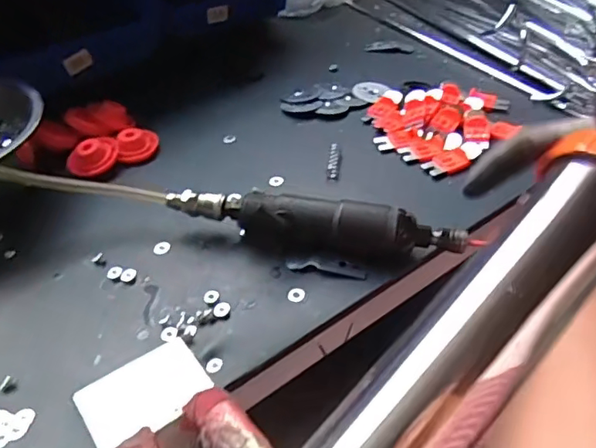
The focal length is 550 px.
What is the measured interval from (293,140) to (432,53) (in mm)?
264

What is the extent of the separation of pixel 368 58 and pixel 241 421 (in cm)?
54.2

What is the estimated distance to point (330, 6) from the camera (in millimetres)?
820

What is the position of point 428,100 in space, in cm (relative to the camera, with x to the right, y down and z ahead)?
(13.8, -13.0, 57.7)

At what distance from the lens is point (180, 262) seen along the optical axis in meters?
0.441

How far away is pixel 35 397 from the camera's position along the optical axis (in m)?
0.347

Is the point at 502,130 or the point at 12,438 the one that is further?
the point at 502,130

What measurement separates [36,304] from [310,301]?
20.4cm

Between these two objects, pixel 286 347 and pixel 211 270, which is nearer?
pixel 286 347

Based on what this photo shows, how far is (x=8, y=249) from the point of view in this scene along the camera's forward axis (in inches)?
17.54

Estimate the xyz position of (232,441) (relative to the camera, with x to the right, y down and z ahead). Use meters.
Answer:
(-0.035, 0.117, 0.295)

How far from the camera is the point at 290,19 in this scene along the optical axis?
790 millimetres

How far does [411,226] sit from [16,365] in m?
0.296

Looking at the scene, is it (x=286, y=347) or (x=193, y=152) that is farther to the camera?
(x=193, y=152)

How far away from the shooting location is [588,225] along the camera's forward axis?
10.45 inches

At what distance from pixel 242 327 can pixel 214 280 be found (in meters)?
0.051

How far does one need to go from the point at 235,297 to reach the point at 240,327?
0.026 meters

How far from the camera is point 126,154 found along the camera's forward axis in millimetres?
541

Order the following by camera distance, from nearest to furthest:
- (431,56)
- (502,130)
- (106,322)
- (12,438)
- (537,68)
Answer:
(12,438)
(106,322)
(502,130)
(537,68)
(431,56)

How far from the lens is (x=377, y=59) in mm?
710

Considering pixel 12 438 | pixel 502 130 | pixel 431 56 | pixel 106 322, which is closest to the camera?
pixel 12 438

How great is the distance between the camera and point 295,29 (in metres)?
0.780

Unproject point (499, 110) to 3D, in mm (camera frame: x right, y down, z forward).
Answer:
(221, -125, 599)
